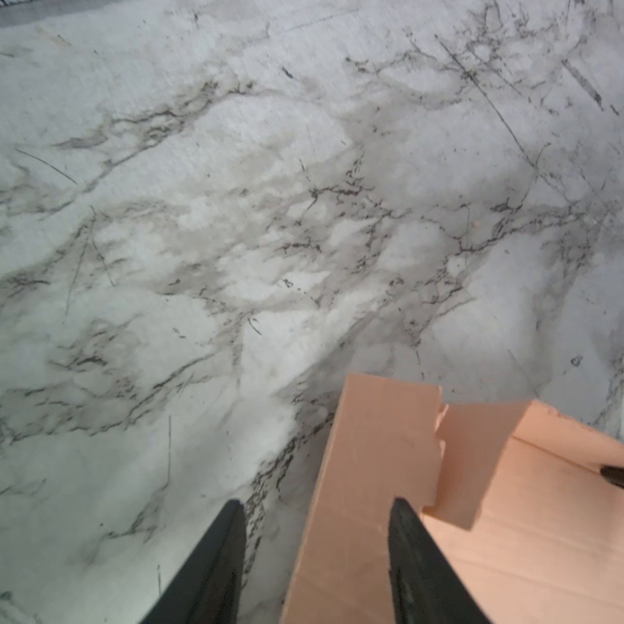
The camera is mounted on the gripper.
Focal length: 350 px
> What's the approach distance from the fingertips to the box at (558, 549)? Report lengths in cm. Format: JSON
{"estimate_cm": 3.5}
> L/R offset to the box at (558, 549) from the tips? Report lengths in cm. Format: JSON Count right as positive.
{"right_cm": 11.1}
